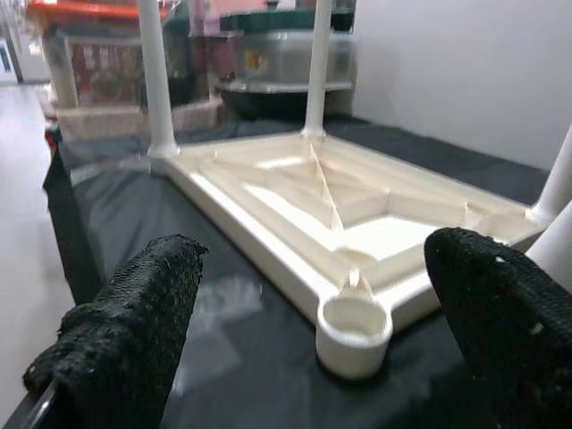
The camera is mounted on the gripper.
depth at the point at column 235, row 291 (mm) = 360
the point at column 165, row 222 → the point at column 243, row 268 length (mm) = 159
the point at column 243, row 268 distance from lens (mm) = 394
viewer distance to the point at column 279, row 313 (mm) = 334
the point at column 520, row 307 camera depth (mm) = 66
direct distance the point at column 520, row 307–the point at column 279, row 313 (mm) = 283
